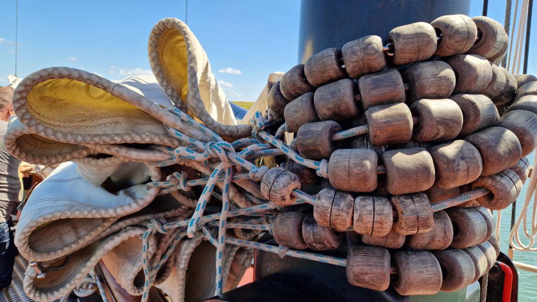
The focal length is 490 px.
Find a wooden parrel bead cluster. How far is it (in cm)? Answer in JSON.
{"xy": [407, 150], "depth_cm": 61.8}
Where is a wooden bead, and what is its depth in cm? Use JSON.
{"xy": [455, 163], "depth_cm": 60.6}
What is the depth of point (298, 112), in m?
0.694
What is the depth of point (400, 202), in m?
0.615
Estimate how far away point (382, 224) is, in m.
0.610
